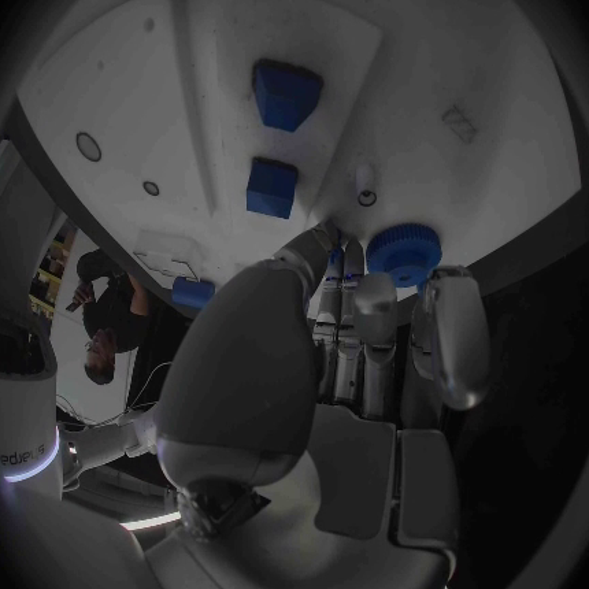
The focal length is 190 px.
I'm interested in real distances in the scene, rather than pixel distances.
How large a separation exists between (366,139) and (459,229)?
0.312ft

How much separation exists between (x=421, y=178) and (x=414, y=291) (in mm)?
150

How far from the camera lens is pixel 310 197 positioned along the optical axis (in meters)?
0.099

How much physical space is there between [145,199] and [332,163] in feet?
0.428

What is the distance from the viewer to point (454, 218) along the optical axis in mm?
95

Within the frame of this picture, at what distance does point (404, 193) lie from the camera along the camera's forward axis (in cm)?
9.3

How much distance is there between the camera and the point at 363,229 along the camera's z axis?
0.127 metres

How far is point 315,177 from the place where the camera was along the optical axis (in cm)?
8.7

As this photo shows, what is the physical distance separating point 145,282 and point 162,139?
0.387 metres

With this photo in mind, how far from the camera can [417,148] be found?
0.068 meters

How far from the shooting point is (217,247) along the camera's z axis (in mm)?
172

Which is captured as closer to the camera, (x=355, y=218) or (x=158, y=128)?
(x=158, y=128)

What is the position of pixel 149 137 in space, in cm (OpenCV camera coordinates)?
(-7.4, -6.4, 6.4)

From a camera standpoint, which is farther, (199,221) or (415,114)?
(199,221)

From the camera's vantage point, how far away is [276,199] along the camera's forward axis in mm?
78

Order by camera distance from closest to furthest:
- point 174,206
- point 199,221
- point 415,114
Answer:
point 415,114, point 174,206, point 199,221

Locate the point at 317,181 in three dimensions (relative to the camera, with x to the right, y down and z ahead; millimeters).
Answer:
(12, -47, 89)

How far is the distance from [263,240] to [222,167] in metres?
0.055

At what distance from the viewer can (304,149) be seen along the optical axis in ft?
0.243

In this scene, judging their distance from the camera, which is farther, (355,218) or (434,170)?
(355,218)

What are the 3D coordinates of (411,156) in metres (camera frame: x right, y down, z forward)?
(0.059, -0.056, 0.072)

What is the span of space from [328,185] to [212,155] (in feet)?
0.221

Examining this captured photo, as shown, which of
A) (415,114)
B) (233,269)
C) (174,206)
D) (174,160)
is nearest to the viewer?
(415,114)
